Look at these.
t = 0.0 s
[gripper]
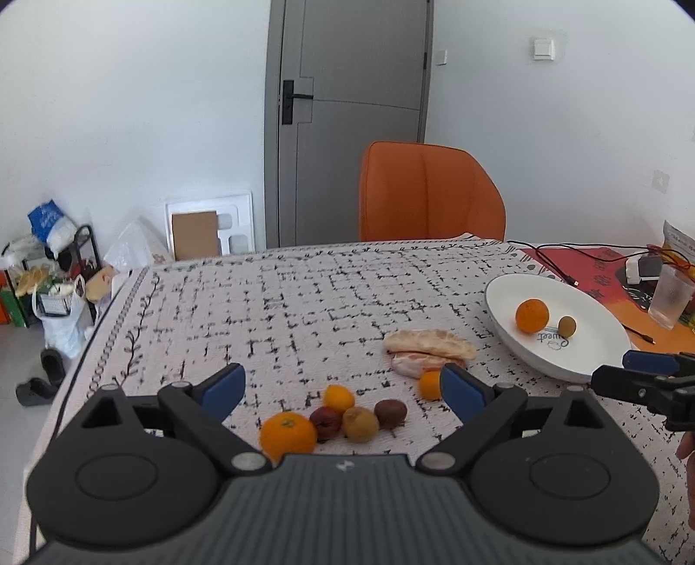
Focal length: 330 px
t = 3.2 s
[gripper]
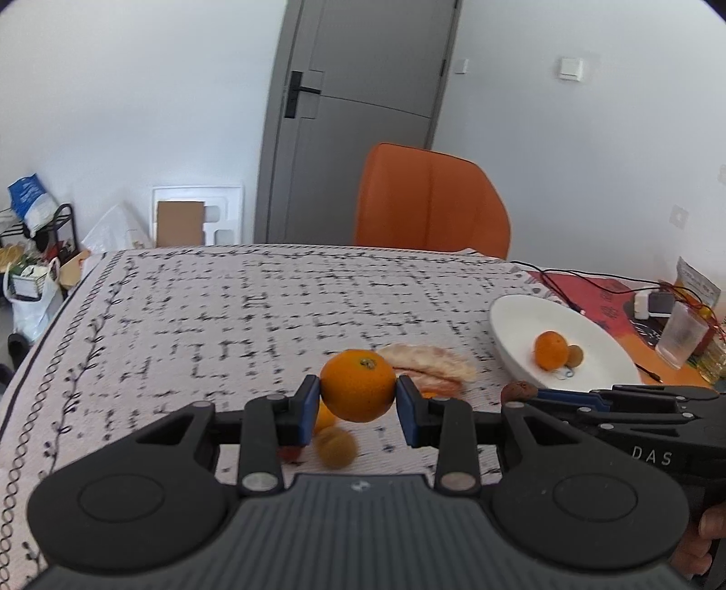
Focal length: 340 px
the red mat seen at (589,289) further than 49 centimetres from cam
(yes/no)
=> yes
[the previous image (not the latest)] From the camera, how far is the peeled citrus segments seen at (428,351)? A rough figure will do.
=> Roughly 29 centimetres.
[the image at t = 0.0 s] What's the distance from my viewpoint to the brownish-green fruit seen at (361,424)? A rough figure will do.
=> Close to 22 centimetres.
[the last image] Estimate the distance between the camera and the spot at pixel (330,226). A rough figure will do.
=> That's 175 centimetres.
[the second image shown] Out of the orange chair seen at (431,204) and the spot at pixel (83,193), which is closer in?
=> The orange chair seen at (431,204) sits closer.
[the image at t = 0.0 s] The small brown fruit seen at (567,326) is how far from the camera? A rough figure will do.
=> The depth is 33 centimetres.
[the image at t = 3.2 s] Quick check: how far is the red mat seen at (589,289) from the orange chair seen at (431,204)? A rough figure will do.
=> I'd say 45 centimetres.
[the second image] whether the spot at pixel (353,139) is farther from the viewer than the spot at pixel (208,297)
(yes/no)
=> yes
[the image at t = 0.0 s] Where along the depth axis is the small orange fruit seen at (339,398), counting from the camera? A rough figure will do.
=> The depth is 24 centimetres.
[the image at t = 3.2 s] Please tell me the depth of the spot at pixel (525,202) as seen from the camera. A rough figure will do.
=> Around 113 centimetres.
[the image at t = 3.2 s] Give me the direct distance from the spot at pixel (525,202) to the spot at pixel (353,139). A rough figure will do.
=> About 89 centimetres, straight-line.
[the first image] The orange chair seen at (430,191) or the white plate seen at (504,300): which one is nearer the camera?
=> The white plate is closer to the camera.
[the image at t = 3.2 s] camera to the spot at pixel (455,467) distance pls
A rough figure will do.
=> 6 centimetres from the camera.
